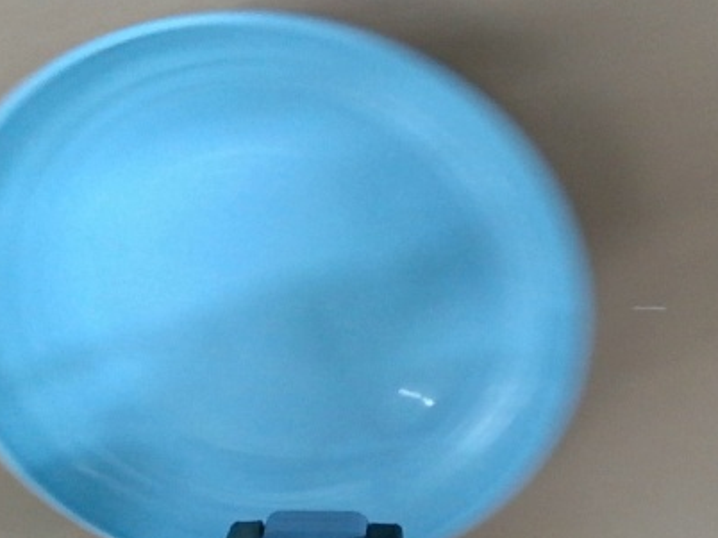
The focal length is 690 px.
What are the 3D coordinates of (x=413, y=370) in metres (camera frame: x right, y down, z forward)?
(0.018, 0.035, 0.234)

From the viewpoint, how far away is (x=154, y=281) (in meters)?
0.223

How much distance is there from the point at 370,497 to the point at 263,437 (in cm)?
4.6

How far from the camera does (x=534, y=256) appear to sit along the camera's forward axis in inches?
8.14

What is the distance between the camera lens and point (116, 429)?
0.241 m

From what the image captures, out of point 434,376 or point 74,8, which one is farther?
point 434,376

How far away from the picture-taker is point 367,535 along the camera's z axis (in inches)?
5.93

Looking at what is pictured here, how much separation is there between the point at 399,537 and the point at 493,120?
10.8 cm

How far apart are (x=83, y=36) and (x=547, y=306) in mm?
158

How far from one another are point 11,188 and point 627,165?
0.609 ft

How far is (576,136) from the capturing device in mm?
211

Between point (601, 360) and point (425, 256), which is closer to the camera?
point (425, 256)

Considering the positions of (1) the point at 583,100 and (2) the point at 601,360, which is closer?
(1) the point at 583,100

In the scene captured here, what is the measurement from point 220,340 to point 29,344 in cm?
6.3

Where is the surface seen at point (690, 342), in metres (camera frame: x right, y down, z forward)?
(0.115, 0.026, 0.240)

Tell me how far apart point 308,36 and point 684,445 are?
20.2 centimetres

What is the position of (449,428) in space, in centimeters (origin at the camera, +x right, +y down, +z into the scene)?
(3.1, 5.5, 23.9)

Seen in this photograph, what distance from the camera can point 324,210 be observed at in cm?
21.3

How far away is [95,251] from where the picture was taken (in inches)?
8.61

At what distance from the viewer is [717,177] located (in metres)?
0.216

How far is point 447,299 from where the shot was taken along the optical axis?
22.2cm
